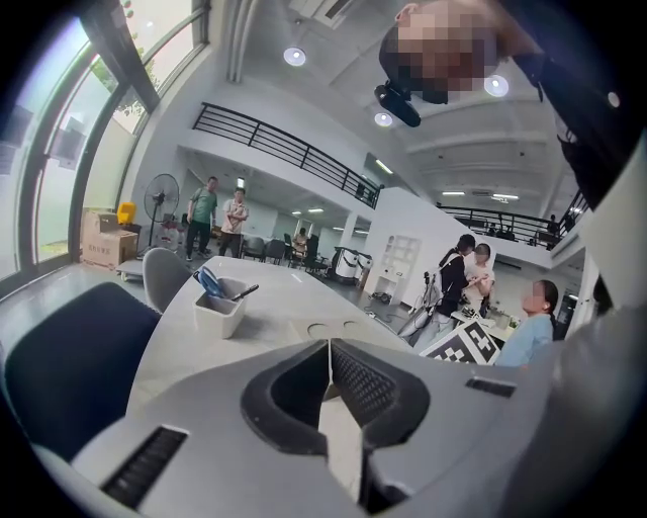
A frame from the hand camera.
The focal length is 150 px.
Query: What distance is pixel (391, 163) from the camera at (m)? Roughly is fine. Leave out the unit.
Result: 5.09
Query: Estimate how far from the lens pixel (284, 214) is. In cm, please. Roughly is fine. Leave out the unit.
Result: 670
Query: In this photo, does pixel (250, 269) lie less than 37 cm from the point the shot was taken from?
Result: Nope.
